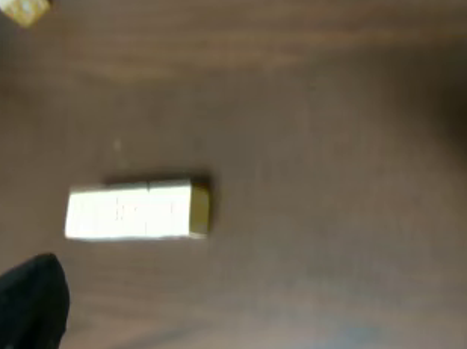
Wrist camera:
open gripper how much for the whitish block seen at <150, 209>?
3.5 centimeters.
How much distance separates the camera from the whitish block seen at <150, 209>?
31.3 centimeters.
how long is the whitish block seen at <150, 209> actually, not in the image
9.6 centimeters.
